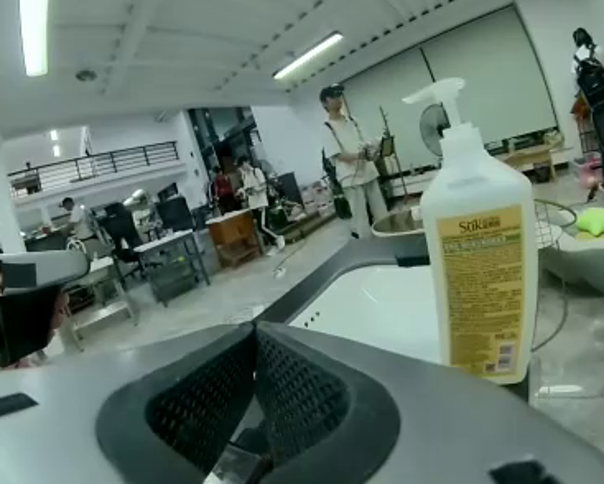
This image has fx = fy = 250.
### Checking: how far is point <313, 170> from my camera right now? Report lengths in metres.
~5.257 m

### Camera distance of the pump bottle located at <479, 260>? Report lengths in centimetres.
~20.9 cm

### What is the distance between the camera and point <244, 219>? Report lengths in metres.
~3.497 m

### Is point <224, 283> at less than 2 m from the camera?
no

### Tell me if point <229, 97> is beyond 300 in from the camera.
no

